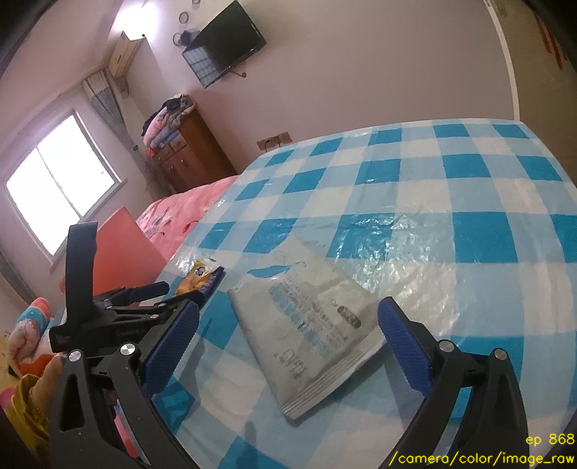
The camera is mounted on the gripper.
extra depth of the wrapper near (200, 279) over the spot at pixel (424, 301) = 11.9 centimeters
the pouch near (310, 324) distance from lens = 13.7 centimeters
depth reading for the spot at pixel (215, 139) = 197.2 centimeters
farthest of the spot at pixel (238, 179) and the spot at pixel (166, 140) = the spot at pixel (166, 140)
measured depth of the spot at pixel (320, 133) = 145.6 centimeters
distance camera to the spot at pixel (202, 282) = 24.1 centimeters
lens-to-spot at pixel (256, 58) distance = 115.2 centimeters
